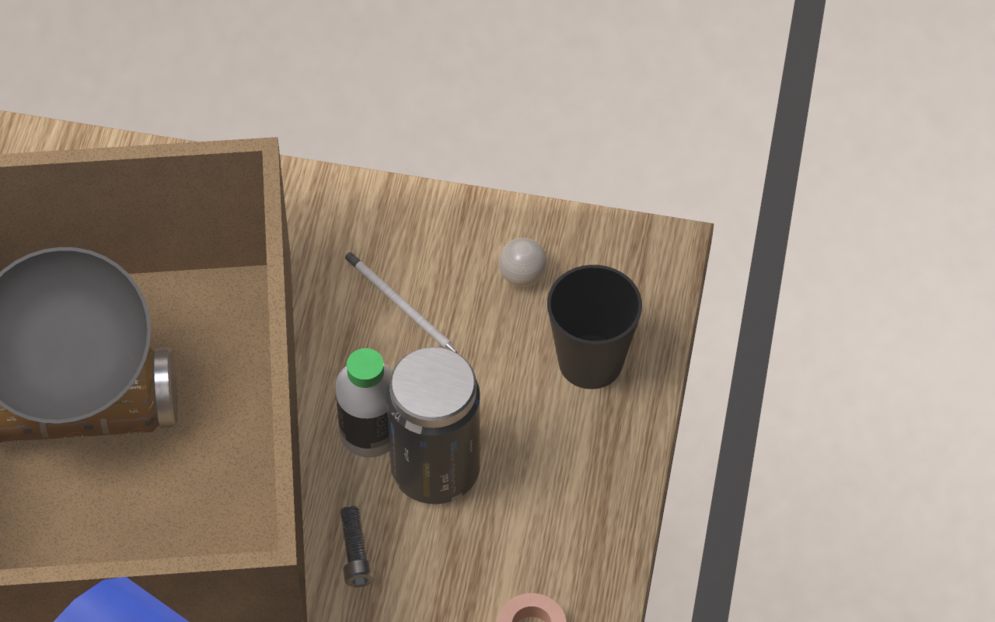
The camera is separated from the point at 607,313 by 2.21 metres.
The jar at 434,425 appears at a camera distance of 2.04 metres.
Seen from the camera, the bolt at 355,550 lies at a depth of 2.10 metres.
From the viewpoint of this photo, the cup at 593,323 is 2.23 metres away.
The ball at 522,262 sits 2.24 metres from the camera.
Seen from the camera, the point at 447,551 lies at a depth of 2.13 metres.
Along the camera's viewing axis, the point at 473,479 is 2.15 metres out.
